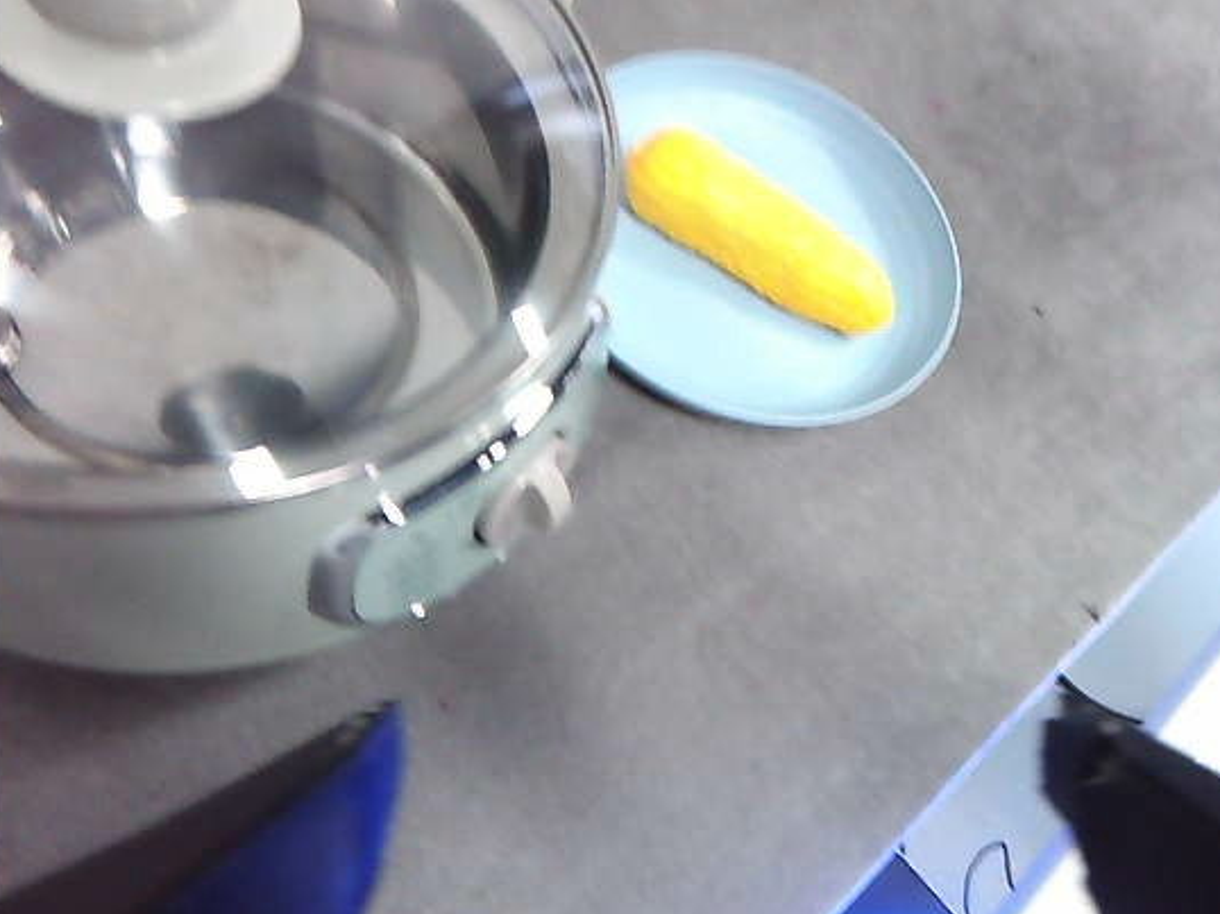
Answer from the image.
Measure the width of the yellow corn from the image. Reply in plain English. 43mm
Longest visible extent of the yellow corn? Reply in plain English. Around 135mm, longest side.
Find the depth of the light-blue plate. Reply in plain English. Maybe 449mm.
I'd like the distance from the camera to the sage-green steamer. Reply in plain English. 251mm or so.
